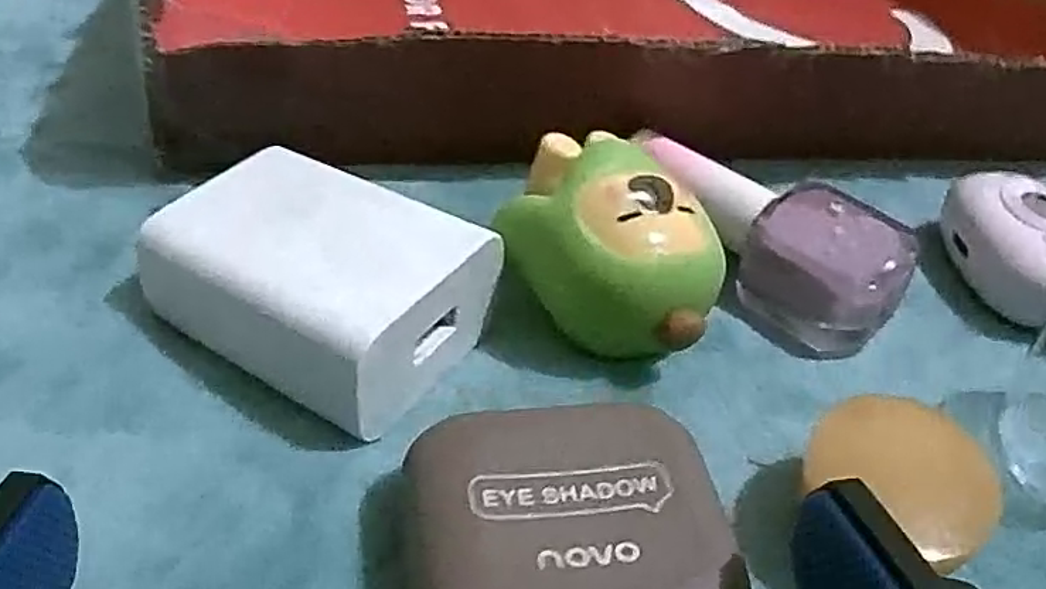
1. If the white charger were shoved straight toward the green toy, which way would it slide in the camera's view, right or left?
Right
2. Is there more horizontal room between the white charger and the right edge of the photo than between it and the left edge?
Yes
